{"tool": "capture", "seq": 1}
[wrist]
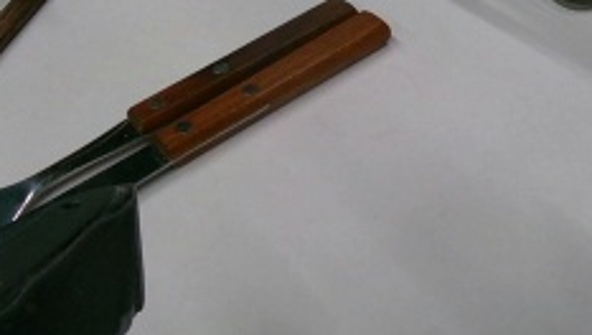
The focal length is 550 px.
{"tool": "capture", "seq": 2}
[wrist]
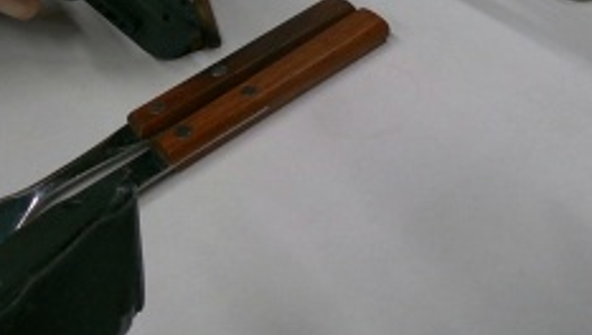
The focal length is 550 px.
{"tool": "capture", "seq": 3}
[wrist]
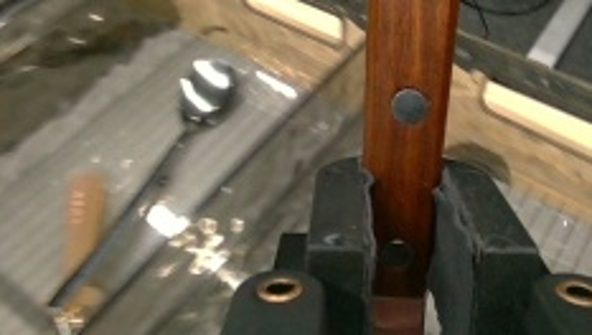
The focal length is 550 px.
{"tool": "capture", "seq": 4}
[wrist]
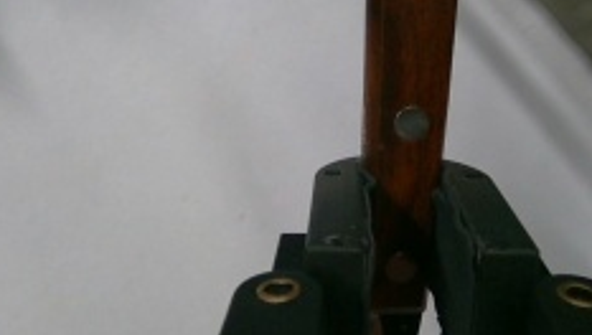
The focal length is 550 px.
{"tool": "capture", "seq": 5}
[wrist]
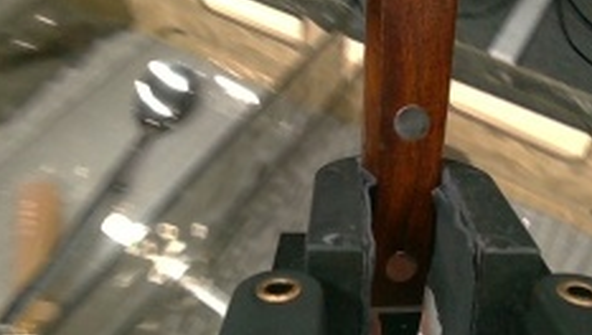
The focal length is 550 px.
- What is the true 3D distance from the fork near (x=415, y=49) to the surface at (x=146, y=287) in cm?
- Around 23.8 cm
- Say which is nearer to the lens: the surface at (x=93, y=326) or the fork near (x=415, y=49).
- The fork near (x=415, y=49)
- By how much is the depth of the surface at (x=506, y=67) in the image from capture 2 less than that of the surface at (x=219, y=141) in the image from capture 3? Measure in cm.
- 15.4 cm
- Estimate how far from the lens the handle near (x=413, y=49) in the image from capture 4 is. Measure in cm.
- Around 7.4 cm
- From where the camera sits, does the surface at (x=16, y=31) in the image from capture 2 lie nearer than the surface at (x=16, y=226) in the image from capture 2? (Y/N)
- N
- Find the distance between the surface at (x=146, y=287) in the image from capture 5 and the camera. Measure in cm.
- Around 28.3 cm
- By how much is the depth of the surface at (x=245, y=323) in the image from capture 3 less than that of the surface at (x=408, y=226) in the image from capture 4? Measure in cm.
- 2.3 cm
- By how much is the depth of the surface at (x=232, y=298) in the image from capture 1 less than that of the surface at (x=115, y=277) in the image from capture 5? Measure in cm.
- 13.1 cm
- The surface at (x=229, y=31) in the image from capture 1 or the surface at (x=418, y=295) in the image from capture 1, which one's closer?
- The surface at (x=418, y=295) in the image from capture 1
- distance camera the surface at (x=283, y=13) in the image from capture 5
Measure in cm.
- Around 33.5 cm
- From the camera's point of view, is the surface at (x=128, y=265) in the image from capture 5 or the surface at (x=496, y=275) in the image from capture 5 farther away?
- The surface at (x=128, y=265) in the image from capture 5
